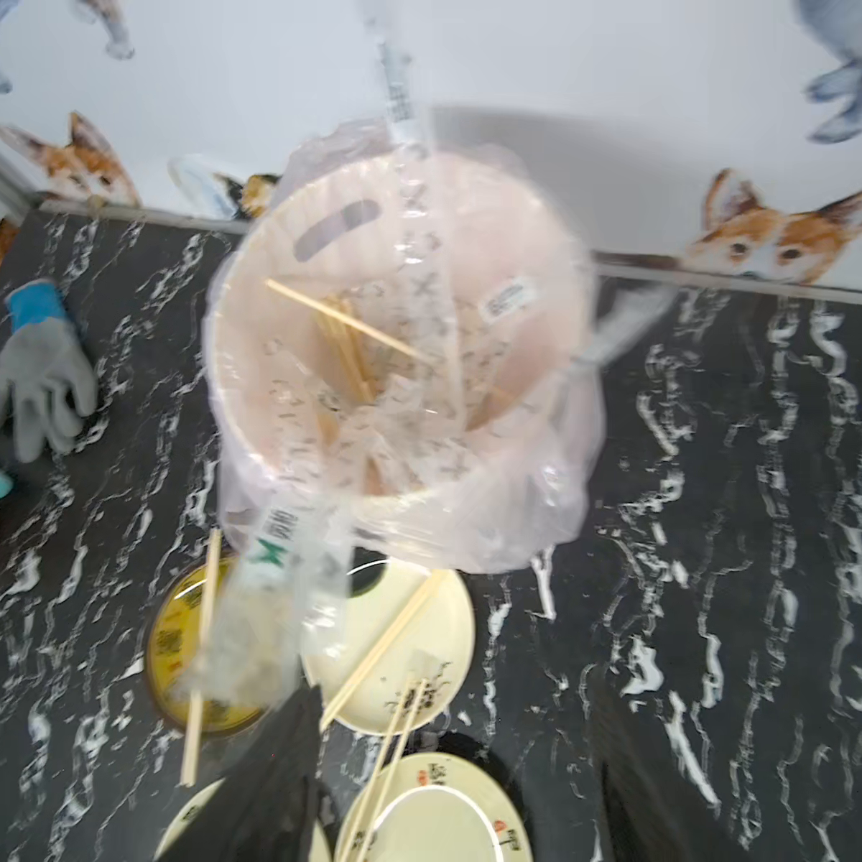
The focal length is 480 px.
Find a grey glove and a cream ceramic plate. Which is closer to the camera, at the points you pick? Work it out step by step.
Grey glove: at (44, 372), depth ≈ 53.4 cm
Cream ceramic plate: at (437, 633), depth ≈ 42.2 cm
Compare the depths: 42.2 < 53.4
Closer: cream ceramic plate
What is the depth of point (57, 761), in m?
0.44
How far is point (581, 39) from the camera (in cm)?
36.4
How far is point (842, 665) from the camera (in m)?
0.39
